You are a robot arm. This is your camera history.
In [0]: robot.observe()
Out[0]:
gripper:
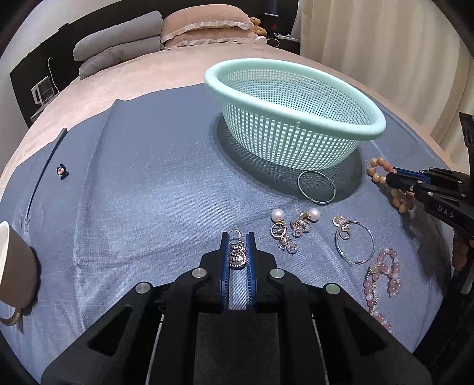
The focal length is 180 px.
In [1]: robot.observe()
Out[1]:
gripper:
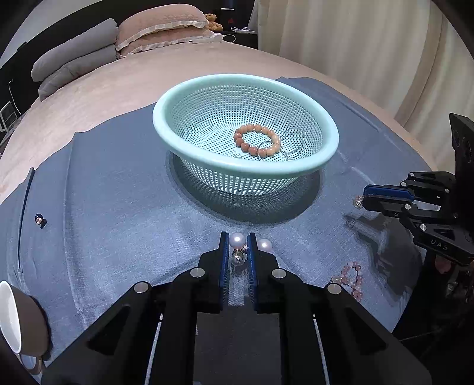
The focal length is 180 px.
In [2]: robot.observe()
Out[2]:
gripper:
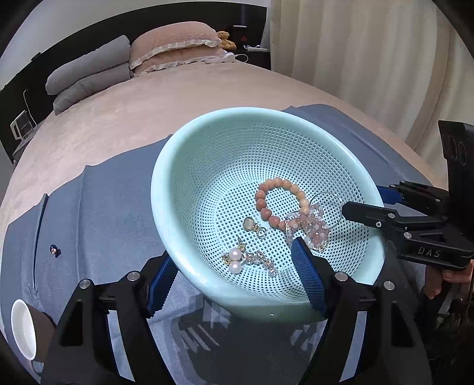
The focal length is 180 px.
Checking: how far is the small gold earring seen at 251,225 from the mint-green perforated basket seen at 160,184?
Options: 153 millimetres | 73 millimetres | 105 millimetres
105 millimetres
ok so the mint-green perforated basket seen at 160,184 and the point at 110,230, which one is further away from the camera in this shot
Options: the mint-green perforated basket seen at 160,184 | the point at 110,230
the point at 110,230
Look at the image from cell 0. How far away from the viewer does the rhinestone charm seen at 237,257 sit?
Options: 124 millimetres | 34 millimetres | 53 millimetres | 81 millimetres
124 millimetres
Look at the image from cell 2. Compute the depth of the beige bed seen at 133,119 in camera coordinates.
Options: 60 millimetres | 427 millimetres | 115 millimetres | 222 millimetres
427 millimetres
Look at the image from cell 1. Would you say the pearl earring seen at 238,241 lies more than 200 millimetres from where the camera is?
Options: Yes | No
No
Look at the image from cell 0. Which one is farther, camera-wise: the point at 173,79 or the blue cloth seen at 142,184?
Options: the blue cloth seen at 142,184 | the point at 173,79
the point at 173,79
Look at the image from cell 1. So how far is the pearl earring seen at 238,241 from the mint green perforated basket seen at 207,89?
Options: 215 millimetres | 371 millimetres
215 millimetres
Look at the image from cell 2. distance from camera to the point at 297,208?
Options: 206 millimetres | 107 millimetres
206 millimetres
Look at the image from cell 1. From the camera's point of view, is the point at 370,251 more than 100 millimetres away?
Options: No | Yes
Yes
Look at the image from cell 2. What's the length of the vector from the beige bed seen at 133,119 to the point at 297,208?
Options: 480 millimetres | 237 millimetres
480 millimetres
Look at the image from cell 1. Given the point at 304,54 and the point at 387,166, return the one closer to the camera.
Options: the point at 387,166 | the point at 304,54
the point at 387,166
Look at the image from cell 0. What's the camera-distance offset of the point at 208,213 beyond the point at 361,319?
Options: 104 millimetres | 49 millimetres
104 millimetres
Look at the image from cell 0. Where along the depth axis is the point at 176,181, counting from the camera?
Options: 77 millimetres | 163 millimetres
163 millimetres
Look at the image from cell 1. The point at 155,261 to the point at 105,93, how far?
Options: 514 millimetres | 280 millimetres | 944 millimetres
514 millimetres
